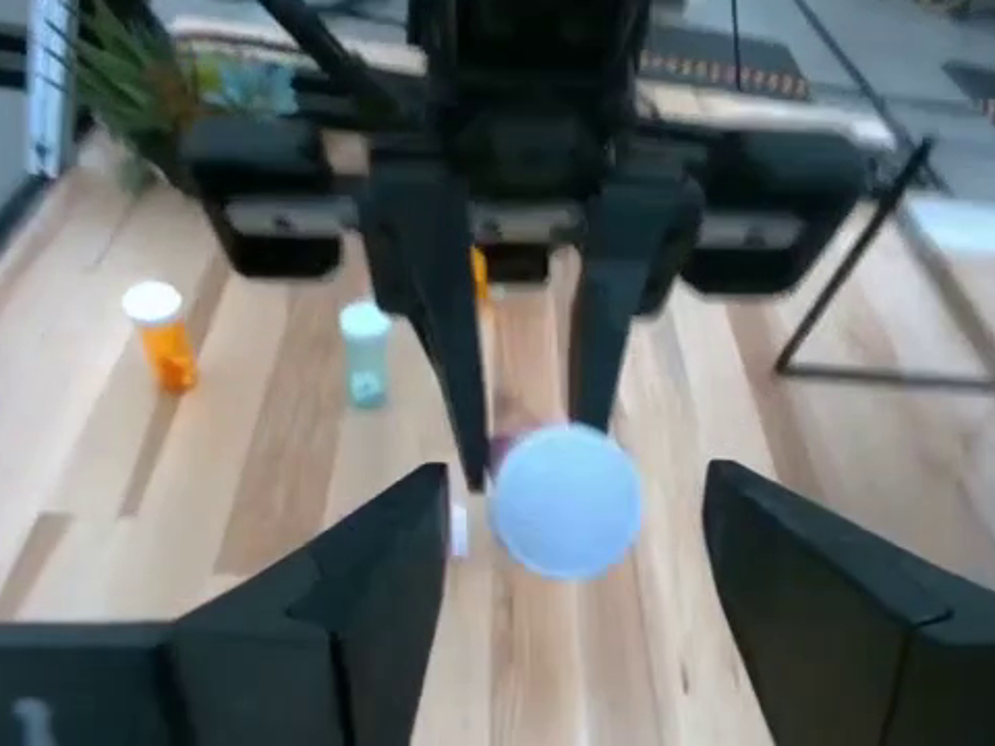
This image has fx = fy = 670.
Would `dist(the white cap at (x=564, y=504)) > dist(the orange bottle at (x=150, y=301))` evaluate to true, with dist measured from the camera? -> No
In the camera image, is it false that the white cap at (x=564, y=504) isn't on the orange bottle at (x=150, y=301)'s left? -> No
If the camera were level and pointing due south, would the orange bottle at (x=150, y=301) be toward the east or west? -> East
